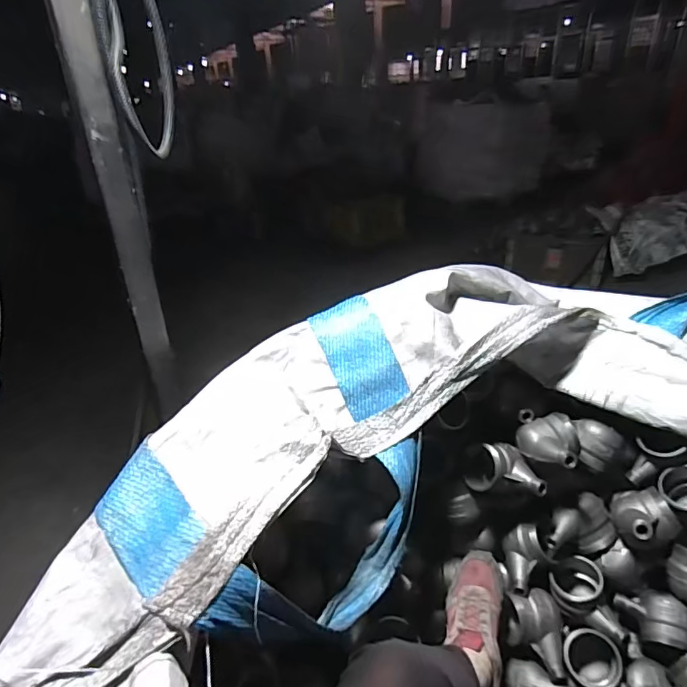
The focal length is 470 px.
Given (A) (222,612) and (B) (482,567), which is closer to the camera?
(A) (222,612)

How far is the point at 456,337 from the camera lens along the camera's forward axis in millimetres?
720

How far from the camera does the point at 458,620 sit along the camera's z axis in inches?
28.68

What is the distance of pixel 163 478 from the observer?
0.59 meters

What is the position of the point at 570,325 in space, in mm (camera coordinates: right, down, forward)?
(402, -31, 831)

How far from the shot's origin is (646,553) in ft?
2.42

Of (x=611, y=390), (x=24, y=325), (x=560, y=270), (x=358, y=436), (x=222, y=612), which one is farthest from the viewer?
(x=560, y=270)

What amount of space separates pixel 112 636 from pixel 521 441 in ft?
2.06

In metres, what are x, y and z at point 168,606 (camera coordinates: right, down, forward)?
(-0.187, 0.282, 0.503)

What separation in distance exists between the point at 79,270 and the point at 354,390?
132.7 cm

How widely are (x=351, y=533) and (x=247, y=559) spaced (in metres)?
0.28

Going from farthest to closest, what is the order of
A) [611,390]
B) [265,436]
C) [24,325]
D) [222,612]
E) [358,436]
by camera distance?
[24,325], [611,390], [358,436], [265,436], [222,612]

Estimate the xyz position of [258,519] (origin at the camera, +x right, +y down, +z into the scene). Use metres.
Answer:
(-0.096, 0.200, 0.533)

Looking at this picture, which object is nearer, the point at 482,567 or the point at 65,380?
the point at 482,567

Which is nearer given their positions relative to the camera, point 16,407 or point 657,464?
point 657,464

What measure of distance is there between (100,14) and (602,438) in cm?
95.9

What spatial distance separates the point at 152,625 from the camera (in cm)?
50.1

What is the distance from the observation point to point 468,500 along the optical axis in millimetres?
801

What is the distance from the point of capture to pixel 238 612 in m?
0.52

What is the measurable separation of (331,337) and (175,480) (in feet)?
0.96

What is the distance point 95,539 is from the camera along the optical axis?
566 mm

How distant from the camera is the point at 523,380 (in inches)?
33.15

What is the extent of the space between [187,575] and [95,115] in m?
0.59
